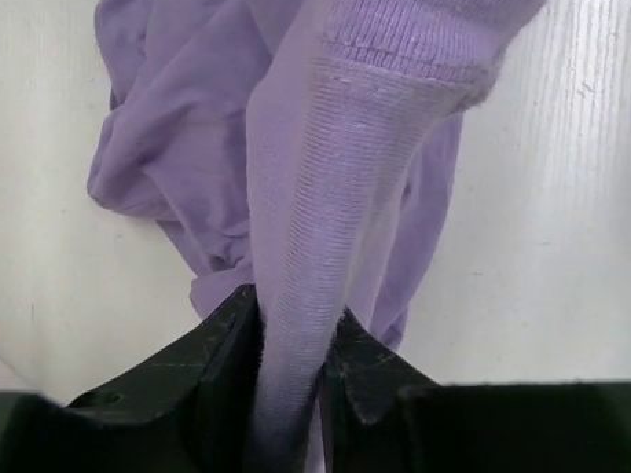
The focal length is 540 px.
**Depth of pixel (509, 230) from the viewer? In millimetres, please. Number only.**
310

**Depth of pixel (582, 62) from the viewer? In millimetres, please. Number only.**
296

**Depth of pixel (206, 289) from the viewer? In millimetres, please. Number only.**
313

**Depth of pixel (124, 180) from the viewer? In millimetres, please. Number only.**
284

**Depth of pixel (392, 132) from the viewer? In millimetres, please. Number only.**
84

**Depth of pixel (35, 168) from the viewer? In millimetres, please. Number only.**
338

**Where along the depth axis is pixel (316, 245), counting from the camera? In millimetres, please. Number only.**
90

